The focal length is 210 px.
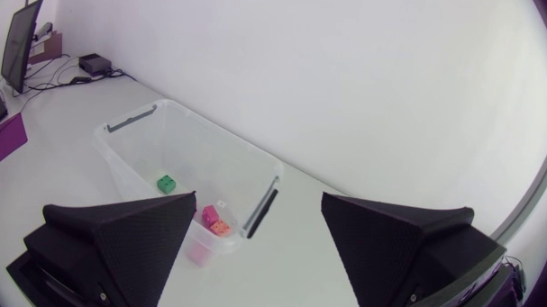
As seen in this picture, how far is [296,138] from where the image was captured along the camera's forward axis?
0.623m

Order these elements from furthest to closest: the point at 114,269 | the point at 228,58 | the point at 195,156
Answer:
the point at 228,58 → the point at 195,156 → the point at 114,269

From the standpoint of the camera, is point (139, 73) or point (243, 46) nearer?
point (243, 46)

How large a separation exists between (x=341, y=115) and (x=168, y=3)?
0.722 m

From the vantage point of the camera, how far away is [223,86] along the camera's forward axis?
0.625 metres

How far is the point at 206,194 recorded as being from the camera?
429 millimetres

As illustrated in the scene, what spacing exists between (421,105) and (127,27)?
1.179 meters

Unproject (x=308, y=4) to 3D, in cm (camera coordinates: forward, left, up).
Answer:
(42.6, -9.8, 38.8)

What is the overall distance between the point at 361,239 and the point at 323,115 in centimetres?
52.5

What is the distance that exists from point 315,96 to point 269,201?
360 millimetres

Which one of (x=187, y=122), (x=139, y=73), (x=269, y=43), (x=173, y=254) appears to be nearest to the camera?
(x=173, y=254)

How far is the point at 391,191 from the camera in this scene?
23.21 inches

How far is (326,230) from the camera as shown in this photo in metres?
0.492

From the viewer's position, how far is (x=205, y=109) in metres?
0.690

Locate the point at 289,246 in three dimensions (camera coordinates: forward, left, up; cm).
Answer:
(42.1, -3.8, -20.5)

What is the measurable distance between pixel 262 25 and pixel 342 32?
22.2 centimetres

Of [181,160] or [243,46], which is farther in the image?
[243,46]

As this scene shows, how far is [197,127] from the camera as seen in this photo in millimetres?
367

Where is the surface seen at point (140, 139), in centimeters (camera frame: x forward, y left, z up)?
(34.5, 26.4, 2.5)

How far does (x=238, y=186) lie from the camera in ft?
1.264

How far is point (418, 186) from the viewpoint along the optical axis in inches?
21.52

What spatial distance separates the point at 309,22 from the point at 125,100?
0.679 meters

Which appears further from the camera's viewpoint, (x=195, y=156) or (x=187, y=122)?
(x=195, y=156)
